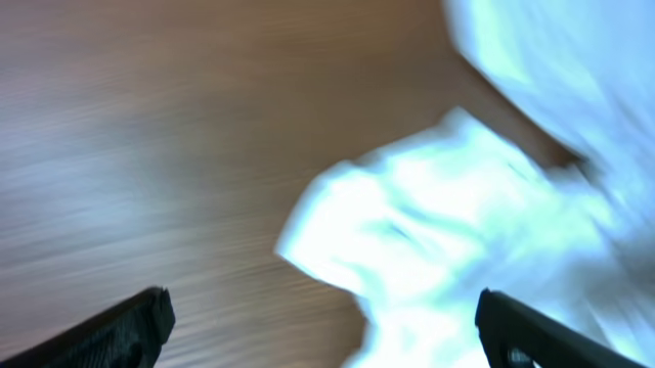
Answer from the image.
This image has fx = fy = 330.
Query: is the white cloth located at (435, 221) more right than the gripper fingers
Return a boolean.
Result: True
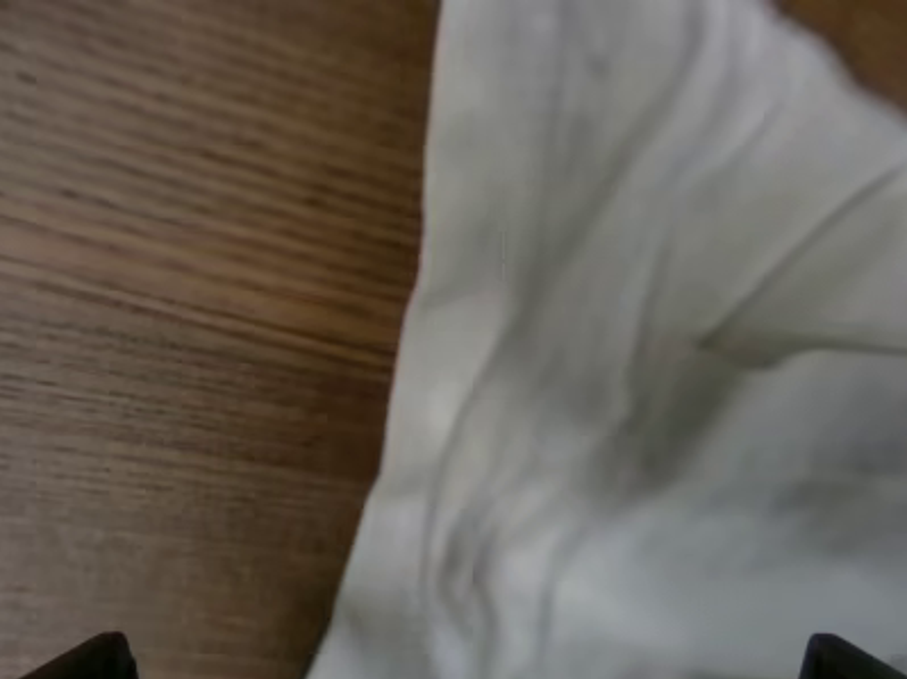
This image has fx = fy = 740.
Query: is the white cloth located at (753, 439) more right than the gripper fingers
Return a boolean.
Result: True
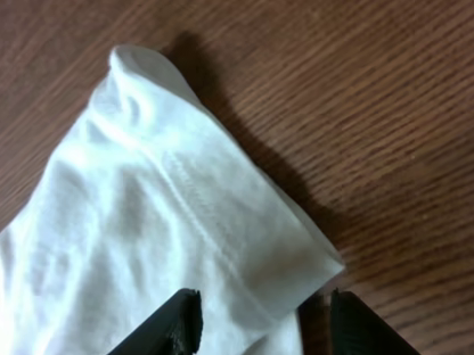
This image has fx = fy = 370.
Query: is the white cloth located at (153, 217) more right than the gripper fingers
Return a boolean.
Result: False
